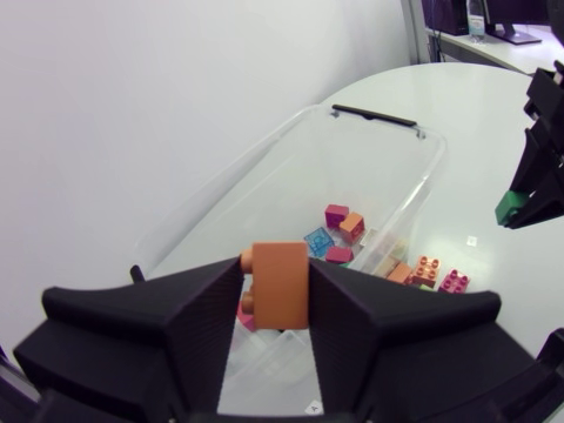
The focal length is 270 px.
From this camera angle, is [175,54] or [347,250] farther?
[175,54]

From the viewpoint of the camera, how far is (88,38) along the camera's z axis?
0.835ft

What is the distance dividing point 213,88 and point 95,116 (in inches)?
9.20

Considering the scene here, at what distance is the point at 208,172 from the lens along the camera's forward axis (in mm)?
515

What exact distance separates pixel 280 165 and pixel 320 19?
23.68 inches

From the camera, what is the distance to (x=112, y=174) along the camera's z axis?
366 mm

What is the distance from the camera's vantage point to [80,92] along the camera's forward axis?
28.2cm

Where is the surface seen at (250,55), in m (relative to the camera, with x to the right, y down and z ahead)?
(-0.065, -0.336, 0.503)

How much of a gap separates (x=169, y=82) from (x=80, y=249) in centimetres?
32.7

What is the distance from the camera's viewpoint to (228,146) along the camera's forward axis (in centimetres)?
53.5

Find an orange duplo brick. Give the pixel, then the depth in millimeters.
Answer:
(281, 280), 94 millimeters

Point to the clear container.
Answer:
[377, 126]

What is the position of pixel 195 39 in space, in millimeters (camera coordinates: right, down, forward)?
(-157, -314, 397)

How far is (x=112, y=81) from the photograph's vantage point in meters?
0.316

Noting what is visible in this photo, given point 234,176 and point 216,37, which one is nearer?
point 234,176

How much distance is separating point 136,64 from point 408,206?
1.413 ft

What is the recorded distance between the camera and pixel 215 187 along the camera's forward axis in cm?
27.6

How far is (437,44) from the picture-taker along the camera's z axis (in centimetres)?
96.4

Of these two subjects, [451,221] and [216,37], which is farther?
[216,37]
